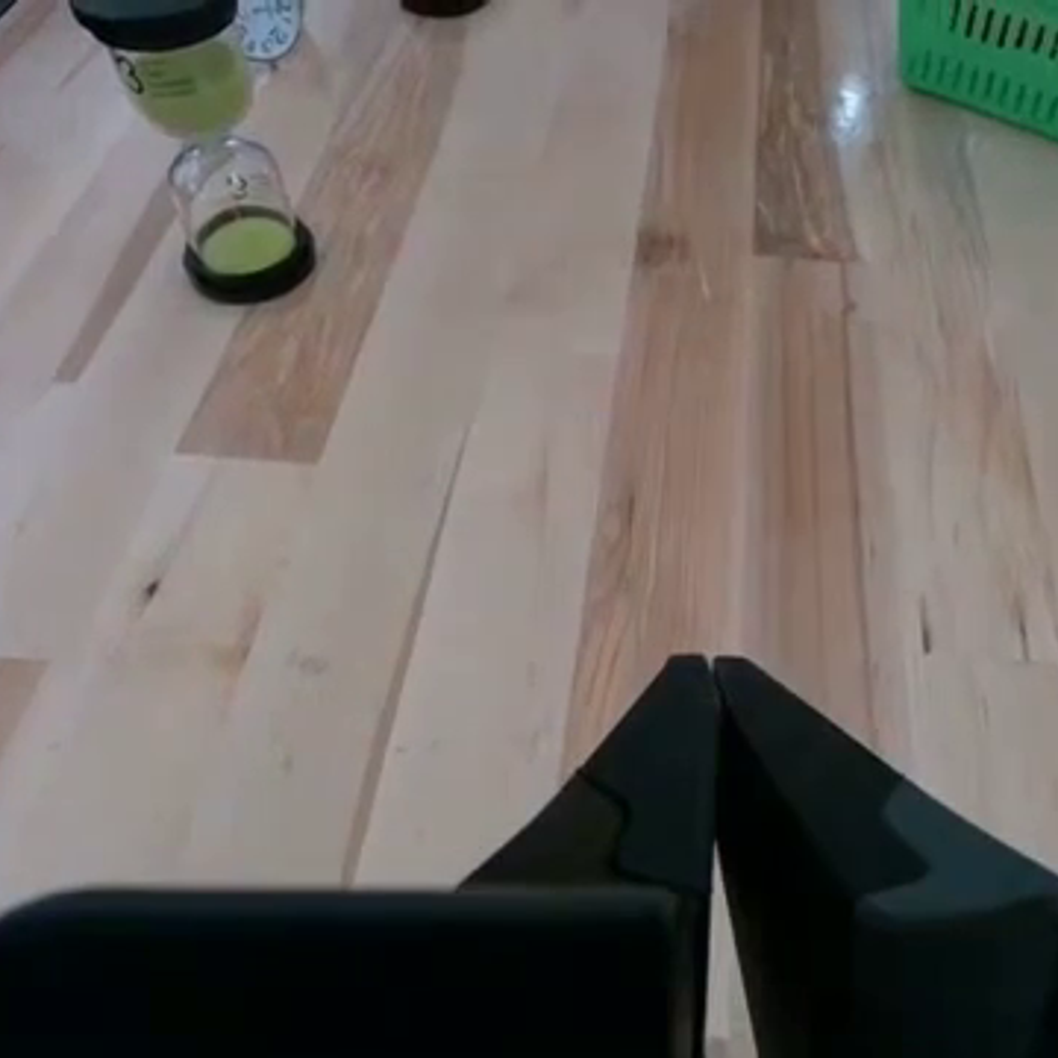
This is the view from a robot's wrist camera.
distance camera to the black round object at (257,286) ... 33.3 cm
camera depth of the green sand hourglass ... 27.7 cm
